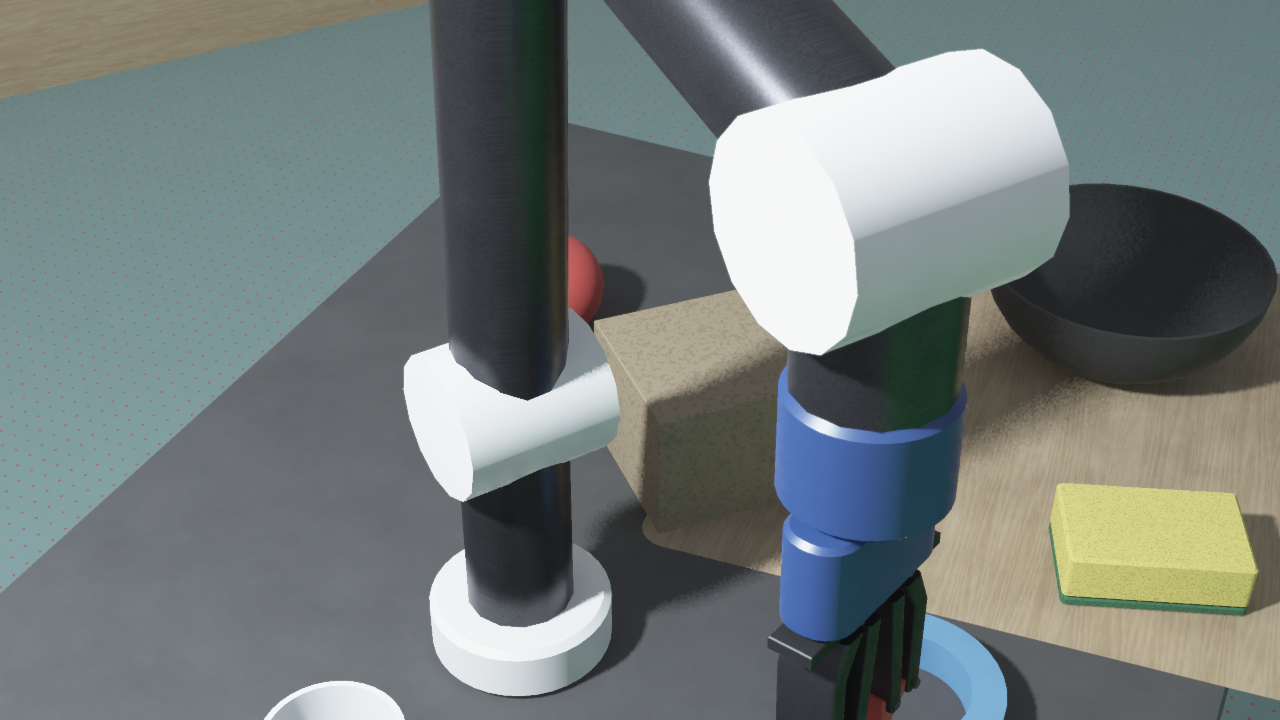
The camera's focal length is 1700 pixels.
Prompt: What distance is the sponge at (1151, 549) from the camera at?
A. 74.0in B. 274.0in C. 38.5in D. 142.4in
Response: C

Prompt: If I'm looking through this camera, how far away is the spot at pixel (941, 219)?
A. 19.9in B. 9.1in
Response: A

Prompt: How distant is the sponge at (1151, 549) from the bowl at (1141, 287)?
A. 12.3in B. 5.7in C. 2.7in
Response: A

Prompt: How far back from the lens is the bowl at (1141, 287)?
A. 48.6in B. 15.1in C. 27.1in
Response: A

Prompt: what depth is the spot at pixel (742, 433) at
A. 22.9in B. 13.1in C. 40.0in
Response: C

Prompt: What's the depth of the spot at pixel (1066, 649) in this frame?
A. 37.9in B. 18.6in C. 26.6in
Response: A

